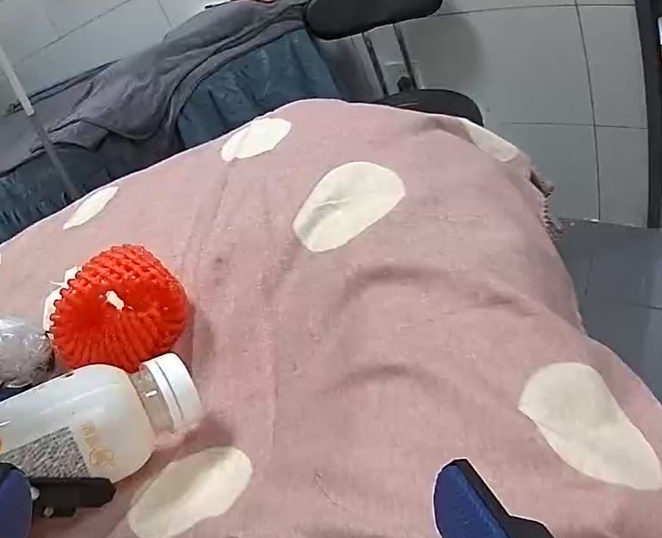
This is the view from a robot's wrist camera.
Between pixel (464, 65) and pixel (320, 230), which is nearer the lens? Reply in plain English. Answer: Looks like pixel (320, 230).
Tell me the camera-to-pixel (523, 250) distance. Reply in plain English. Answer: It's about 269 mm away.
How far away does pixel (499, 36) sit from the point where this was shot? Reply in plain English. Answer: That's 1140 mm.
